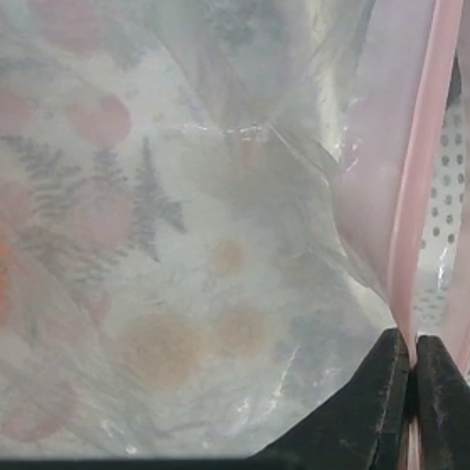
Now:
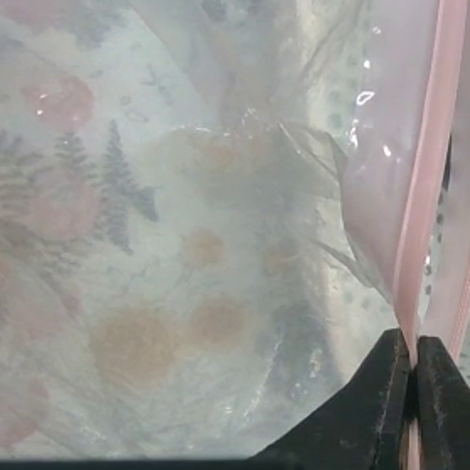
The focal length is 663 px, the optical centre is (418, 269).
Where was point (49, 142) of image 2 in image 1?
[88, 156]
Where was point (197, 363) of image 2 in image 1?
[218, 367]
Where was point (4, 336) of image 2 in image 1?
[38, 337]
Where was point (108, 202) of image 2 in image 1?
[139, 213]
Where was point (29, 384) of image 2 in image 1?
[60, 383]
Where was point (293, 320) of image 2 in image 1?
[309, 329]
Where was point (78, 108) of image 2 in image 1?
[113, 125]
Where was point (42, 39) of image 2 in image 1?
[83, 61]
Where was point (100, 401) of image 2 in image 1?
[125, 401]
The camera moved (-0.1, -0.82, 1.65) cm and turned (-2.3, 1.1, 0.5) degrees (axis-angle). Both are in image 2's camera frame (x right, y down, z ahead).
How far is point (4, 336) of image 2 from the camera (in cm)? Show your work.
In image 1: (38, 337)
Lens distortion: too large to triangulate
Estimated depth ≈ 28.3 cm
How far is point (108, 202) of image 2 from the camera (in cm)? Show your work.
In image 1: (139, 213)
Lens distortion: small
With the camera's turn undone = (139, 213) rotated by (2.3, -1.1, -0.5) degrees = (122, 188)
Disparity in x = 122 - 108 = 14 px
Pixels from centre = 122 - 418 = -296 px
Depth = (focal length · move right - pixels from centre · move ahead) / disparity = (663 · (-0.1) - (-296) · 1.65) / 14 = (-66.3 - (-488.4)) / 14 = 422.1 / 14 = 30.2 cm
